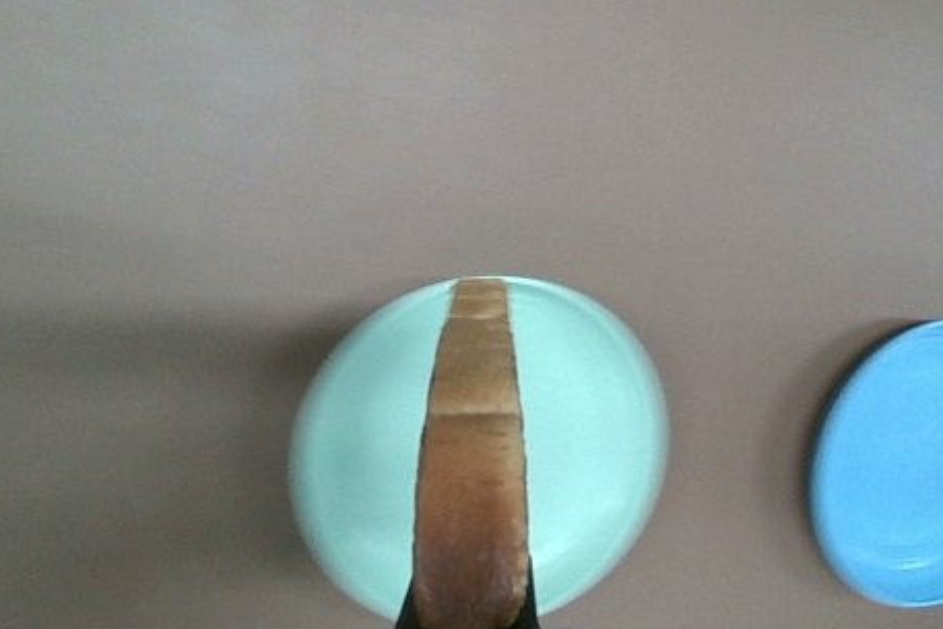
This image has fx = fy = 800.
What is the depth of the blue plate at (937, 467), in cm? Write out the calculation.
Real size ~ 19.3 cm
Edges: (938, 322), (938, 603)
Apparent size = 603 - 322 = 281 px
Depth = focal length * real size / apparent size = 800 * 19.3 / 281 = 54.9 cm
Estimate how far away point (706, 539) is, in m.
0.505
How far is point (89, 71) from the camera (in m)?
0.373
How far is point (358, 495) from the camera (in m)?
0.426
